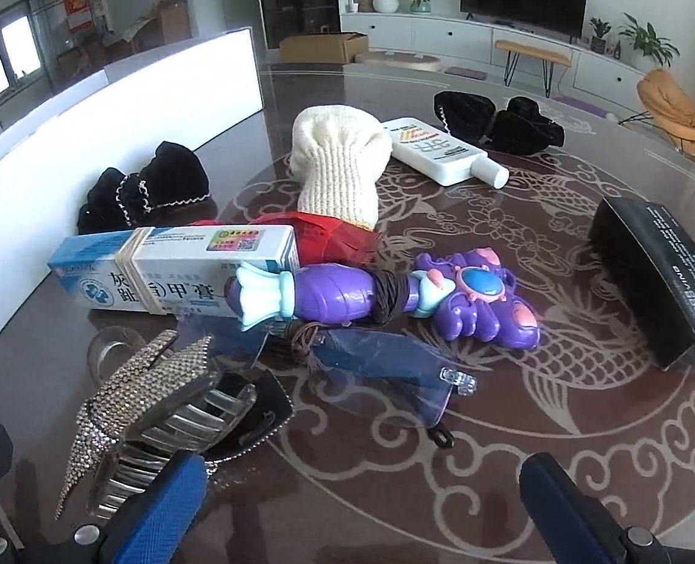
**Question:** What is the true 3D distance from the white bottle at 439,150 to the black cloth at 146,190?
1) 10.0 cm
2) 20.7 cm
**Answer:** 2

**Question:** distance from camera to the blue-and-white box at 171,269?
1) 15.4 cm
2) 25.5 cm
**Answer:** 1

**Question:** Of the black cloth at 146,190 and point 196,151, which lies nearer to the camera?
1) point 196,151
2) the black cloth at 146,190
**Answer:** 2

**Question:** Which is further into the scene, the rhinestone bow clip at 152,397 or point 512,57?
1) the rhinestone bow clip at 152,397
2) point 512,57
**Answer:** 2

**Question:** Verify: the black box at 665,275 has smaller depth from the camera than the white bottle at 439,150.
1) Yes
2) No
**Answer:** 1

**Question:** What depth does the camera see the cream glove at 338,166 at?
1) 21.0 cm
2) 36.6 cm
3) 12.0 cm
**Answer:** 1

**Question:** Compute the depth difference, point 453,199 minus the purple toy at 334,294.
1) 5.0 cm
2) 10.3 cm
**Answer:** 2

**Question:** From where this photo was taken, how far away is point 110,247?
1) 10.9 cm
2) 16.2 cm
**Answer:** 2

